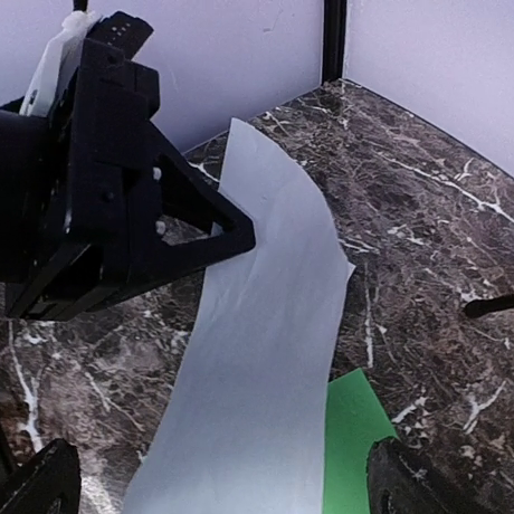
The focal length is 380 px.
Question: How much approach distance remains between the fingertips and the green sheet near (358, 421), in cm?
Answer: 14.9

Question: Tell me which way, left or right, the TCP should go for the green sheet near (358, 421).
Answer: right

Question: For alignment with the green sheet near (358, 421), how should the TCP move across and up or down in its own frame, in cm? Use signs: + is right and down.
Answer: [11.5, 15.7]

